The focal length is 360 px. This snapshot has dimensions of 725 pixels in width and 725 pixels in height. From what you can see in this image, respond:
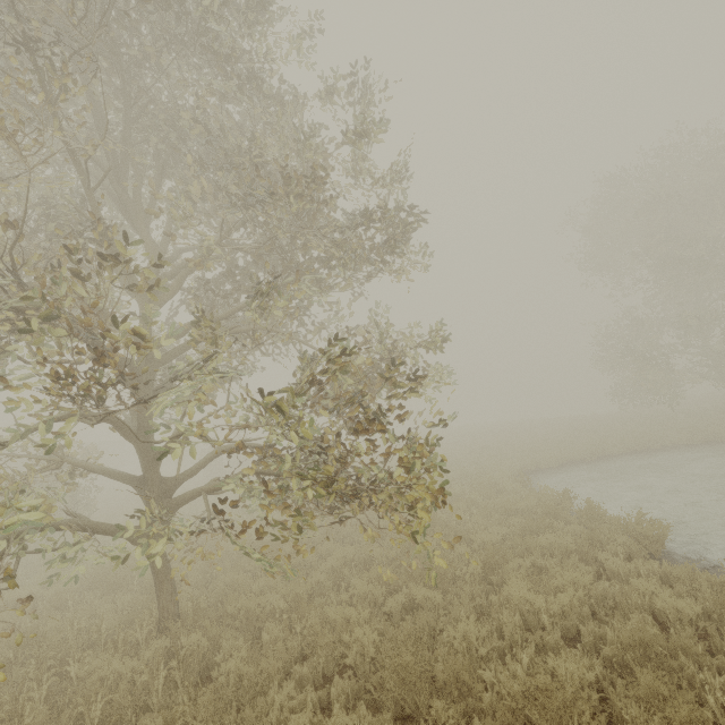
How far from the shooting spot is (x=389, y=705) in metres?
4.24

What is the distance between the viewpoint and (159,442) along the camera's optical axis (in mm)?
5000

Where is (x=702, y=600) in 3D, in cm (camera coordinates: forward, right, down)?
(520, 488, 342)

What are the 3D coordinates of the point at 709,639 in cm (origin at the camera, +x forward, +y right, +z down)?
(458, 439, 350)

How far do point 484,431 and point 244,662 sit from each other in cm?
3460

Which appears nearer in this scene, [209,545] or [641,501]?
[641,501]

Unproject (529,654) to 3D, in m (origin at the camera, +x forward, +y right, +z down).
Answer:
(4.65, 2.14, 3.74)

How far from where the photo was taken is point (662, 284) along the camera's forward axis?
20.6 meters

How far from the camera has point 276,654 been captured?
5348mm

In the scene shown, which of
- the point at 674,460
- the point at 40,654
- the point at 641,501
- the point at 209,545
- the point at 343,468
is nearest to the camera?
the point at 343,468

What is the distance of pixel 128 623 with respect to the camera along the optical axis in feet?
23.6

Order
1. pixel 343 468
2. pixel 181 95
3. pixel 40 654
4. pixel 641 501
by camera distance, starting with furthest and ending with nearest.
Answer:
pixel 641 501 > pixel 181 95 > pixel 40 654 > pixel 343 468

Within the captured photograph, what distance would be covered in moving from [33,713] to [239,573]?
415 cm

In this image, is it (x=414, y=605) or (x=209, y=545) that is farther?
(x=209, y=545)

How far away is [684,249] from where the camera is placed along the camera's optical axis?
18953mm

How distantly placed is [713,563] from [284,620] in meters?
7.96

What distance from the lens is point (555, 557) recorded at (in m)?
7.29

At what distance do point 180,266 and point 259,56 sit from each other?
13.9 feet

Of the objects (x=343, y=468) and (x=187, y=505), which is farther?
(x=187, y=505)

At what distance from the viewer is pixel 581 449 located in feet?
61.0

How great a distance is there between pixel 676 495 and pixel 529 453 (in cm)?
719

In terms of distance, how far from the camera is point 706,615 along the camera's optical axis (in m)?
5.14
